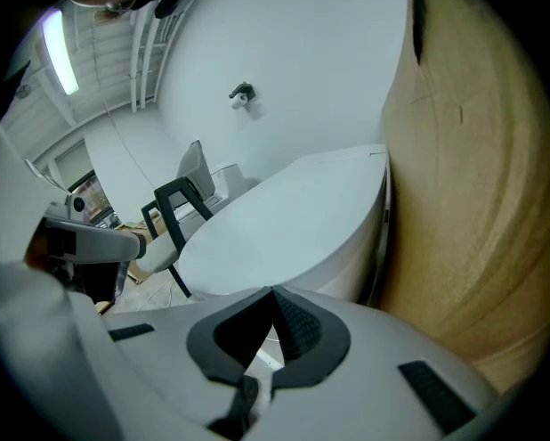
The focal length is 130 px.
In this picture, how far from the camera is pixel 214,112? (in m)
roughly 1.009 metres
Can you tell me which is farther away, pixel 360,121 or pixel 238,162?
pixel 238,162
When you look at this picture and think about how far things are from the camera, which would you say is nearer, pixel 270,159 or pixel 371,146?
pixel 371,146
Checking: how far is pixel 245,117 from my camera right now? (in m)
roughly 0.883 metres
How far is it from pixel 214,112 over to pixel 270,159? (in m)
roughly 0.770 metres
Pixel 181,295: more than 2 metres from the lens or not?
no
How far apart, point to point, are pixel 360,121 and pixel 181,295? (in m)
roughly 1.691 metres
